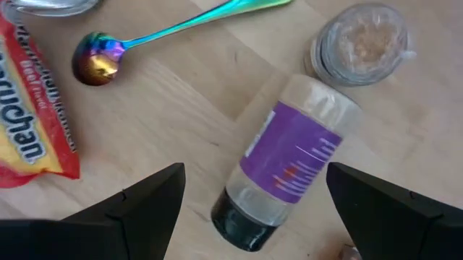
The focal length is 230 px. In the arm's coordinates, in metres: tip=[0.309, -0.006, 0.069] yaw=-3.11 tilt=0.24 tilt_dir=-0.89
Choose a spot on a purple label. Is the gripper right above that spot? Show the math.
Purple label: pixel (290, 152)
Where the gripper would land: (258, 152)
Offset right in the picture: about 0.019 m
Offset up in the picture: about 0.002 m
Picture right, in the arm's axes = (cos(yaw), sin(yaw)) = (cos(-3.11), sin(-3.11)) = (-1.000, -0.032)
Picture up, in the arm's axes = (-sin(yaw), cos(yaw)) = (0.032, -1.000)
Move = offset right * picture right + offset up * picture up = 0.019 * (-1.000, -0.032) + 0.002 * (0.032, -1.000) = (-0.019, -0.003) m
Goal = tip + move = (0.309, -0.006) + (-0.019, -0.003) = (0.290, -0.009) m
Distance to move = sqrt((-0.019)^2 + (-0.003)^2) = 0.019 m
Lined up (within 0.02 m)? 0.019 < 0.02, so yes
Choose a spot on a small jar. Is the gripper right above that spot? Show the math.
Small jar: pixel (357, 53)
Where the gripper would land: (258, 152)
Offset right in the picture: about 0.046 m
Offset up in the picture: about 0.055 m
Picture right, in the arm's axes = (cos(yaw), sin(yaw)) = (cos(-3.11), sin(-3.11)) = (-1.000, -0.032)
Picture up, in the arm's axes = (-sin(yaw), cos(yaw)) = (0.032, -1.000)
Move = offset right * picture right + offset up * picture up = 0.046 * (-1.000, -0.032) + 0.055 * (0.032, -1.000) = (-0.044, -0.056) m
Goal = tip + move = (0.309, -0.006) + (-0.044, -0.056) = (0.265, -0.062) m
Distance to move = sqrt((-0.044)^2 + (-0.056)^2) = 0.071 m
Lined up (within 0.02 m)? 0.071 >= 0.02, so no
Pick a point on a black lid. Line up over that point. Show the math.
Black lid: pixel (247, 233)
Where the gripper would land: (258, 152)
Offset right in the picture: about -0.006 m
Offset up in the picture: about -0.051 m
Picture right, in the arm's axes = (cos(yaw), sin(yaw)) = (cos(-3.11), sin(-3.11)) = (-1.000, -0.032)
Picture up, in the arm's axes = (-sin(yaw), cos(yaw)) = (0.032, -1.000)
Move = offset right * picture right + offset up * picture up = -0.006 * (-1.000, -0.032) + (-0.051) * (0.032, -1.000) = (0.004, 0.051) m
Goal = tip + move = (0.309, -0.006) + (0.004, 0.051) = (0.313, 0.045) m
Distance to move = sqrt(0.004^2 + 0.051^2) = 0.051 m
Lined up before the move (within 0.02 m)? 0.051 >= 0.02, so no
